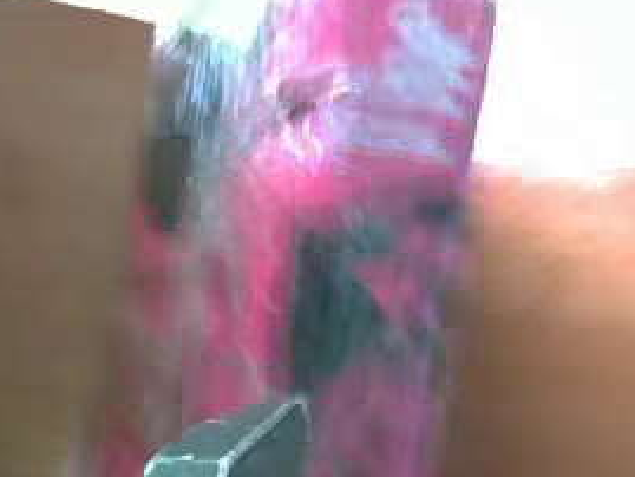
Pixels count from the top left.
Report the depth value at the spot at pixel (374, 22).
Maybe 13.0 centimetres.
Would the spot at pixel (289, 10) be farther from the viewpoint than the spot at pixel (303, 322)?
yes
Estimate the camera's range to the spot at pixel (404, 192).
I'd estimate 12.7 centimetres.
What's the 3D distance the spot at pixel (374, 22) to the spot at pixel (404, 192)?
I'd say 2.3 centimetres.
